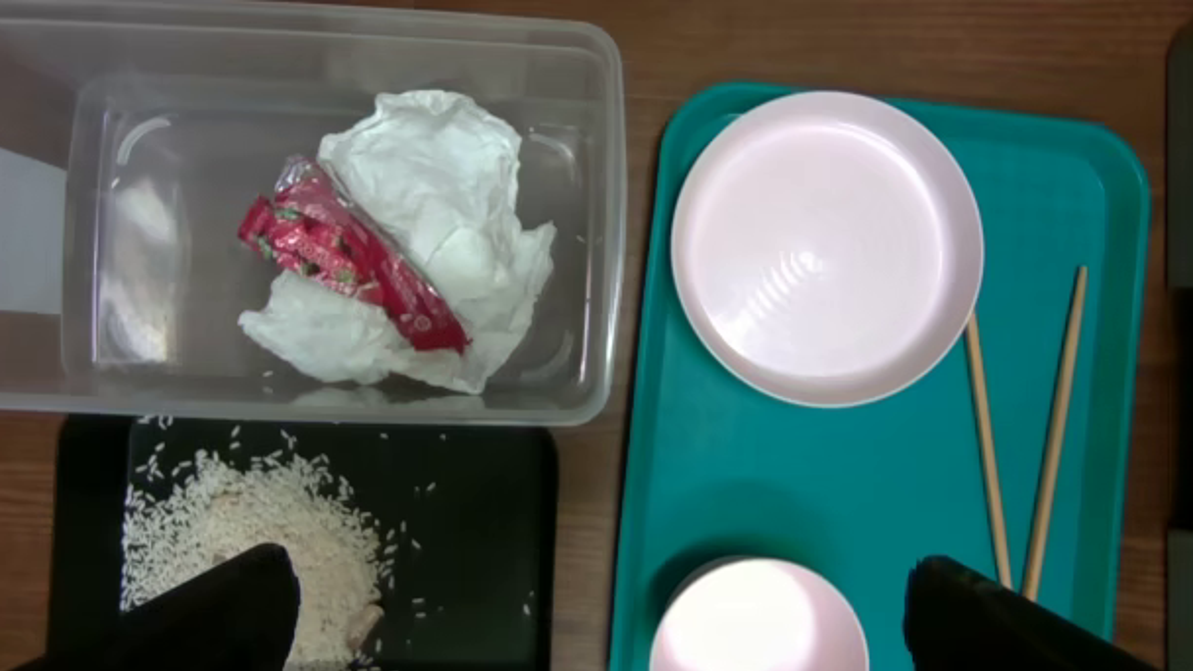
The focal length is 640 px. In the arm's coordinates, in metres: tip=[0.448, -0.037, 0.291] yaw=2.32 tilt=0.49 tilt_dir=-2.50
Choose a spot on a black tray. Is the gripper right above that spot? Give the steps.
Black tray: pixel (473, 658)
Where the gripper would land: (574, 424)
Offset right in the picture ~ -0.059 m
Offset up in the picture ~ -0.142 m
Picture right, in the arm's axes = (cos(yaw), sin(yaw)) = (cos(2.32), sin(2.32)) = (-0.681, 0.732)
Picture up, in the arm's axes = (-sin(yaw), cos(yaw)) = (-0.732, -0.681)
Move = offset right * picture right + offset up * picture up = -0.059 * (-0.681, 0.732) + (-0.142) * (-0.732, -0.681) = (0.144, 0.054) m
New position = tip + move = (0.448, -0.037) + (0.144, 0.054) = (0.592, 0.017) m
Length of the move = sqrt(0.144**2 + 0.054**2) = 0.154 m
Lined up (within 0.02 m)? 0.154 >= 0.02, so no
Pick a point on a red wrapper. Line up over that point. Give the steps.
Red wrapper: pixel (309, 226)
Where the gripper would land: (574, 424)
Offset right in the picture ~ -0.147 m
Offset up in the picture ~ 0.109 m
Picture right, in the arm's axes = (cos(yaw), sin(yaw)) = (cos(2.32), sin(2.32)) = (-0.681, 0.732)
Picture up, in the arm's axes = (-sin(yaw), cos(yaw)) = (-0.732, -0.681)
Move = offset right * picture right + offset up * picture up = -0.147 * (-0.681, 0.732) + 0.109 * (-0.732, -0.681) = (0.020, -0.182) m
New position = tip + move = (0.448, -0.037) + (0.020, -0.182) = (0.468, -0.219) m
Length of the move = sqrt(0.020**2 + (-0.182)**2) = 0.183 m
Lined up before the move (within 0.02 m)? 0.183 >= 0.02, so no
